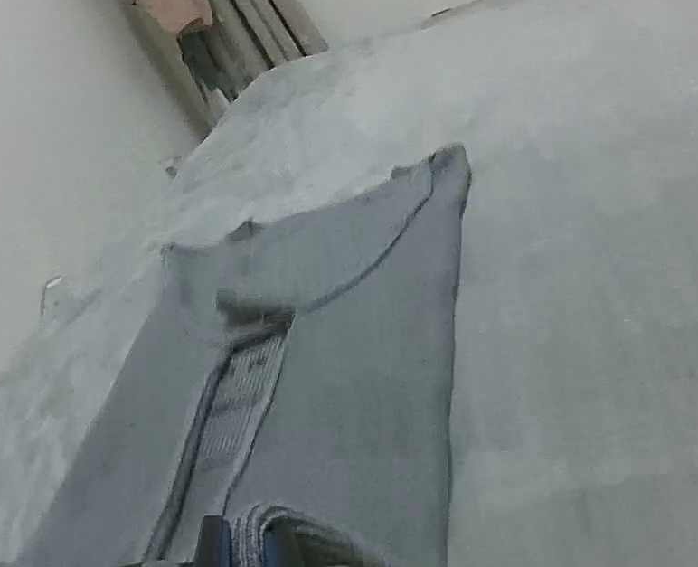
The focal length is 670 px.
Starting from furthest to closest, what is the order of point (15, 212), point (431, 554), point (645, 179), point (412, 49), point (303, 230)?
point (15, 212)
point (412, 49)
point (303, 230)
point (645, 179)
point (431, 554)

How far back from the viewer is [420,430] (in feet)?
0.959

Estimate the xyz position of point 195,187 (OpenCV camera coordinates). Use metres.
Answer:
(-0.209, -0.136, 0.938)

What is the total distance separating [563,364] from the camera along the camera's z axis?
0.965ft

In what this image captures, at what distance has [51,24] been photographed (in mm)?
1791

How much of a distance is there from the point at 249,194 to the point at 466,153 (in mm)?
299

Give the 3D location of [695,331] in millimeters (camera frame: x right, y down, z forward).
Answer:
(151, 15, 271)

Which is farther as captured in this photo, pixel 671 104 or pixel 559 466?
pixel 671 104

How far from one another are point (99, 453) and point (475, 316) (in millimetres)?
234

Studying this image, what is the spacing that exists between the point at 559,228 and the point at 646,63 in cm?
31.4

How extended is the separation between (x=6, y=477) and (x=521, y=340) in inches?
13.59

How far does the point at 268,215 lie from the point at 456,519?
0.474 meters

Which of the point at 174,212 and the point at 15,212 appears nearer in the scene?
the point at 174,212

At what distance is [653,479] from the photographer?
215mm

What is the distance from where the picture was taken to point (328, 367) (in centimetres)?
36.7

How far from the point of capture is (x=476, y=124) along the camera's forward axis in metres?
0.645

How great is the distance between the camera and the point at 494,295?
0.373m

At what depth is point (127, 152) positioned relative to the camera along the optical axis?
191.7cm

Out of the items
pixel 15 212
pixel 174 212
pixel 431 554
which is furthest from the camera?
pixel 15 212

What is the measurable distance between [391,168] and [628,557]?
48.7 centimetres

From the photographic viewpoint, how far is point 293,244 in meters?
0.547

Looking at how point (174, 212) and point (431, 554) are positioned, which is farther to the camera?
point (174, 212)

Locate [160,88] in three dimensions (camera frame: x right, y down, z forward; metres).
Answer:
(-0.599, -0.661, 2.162)
